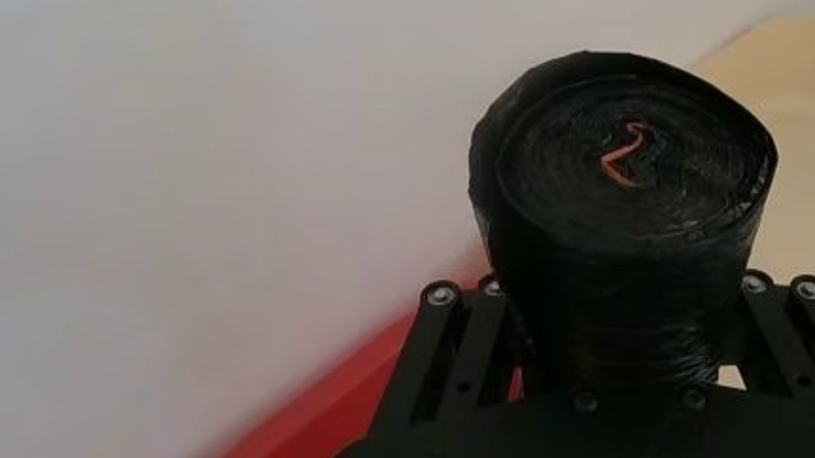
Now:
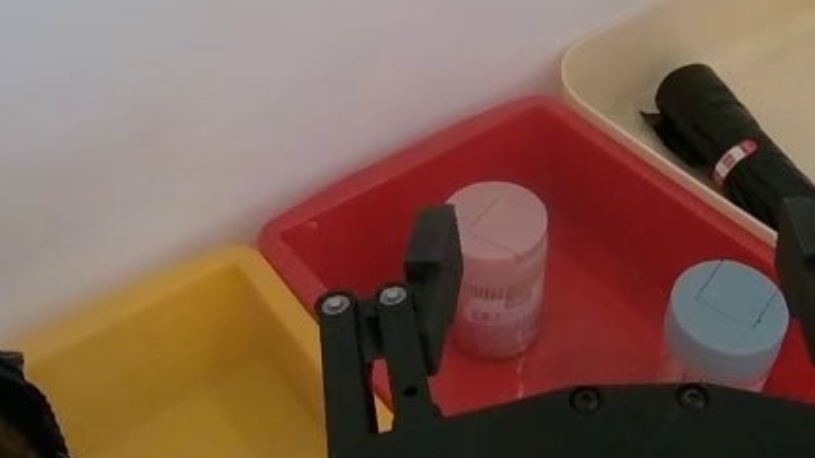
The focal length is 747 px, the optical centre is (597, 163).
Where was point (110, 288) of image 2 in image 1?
out of view
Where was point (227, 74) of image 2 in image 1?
[77, 384]
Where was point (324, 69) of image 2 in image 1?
[205, 334]
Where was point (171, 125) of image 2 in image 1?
out of view
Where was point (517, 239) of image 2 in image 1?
out of view
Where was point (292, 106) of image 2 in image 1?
[171, 385]
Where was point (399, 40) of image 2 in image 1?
[297, 273]
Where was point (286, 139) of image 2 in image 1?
[170, 418]
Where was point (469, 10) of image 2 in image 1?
[379, 214]
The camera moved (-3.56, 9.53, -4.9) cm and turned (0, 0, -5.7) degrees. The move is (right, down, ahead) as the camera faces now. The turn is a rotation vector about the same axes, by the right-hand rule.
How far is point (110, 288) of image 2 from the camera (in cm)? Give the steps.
Same point in image 1: out of view, so can't triangulate
Depth by eye ≈ 30.9 cm
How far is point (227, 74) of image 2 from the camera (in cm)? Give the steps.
Same point in image 1: (77, 384)
Lens distortion: too large to triangulate
Depth by eye ≈ 30.6 cm
